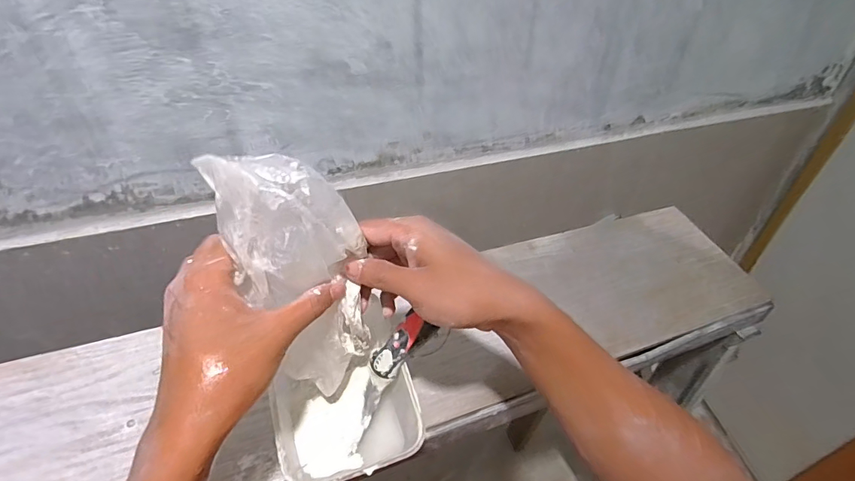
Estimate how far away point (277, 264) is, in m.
0.303
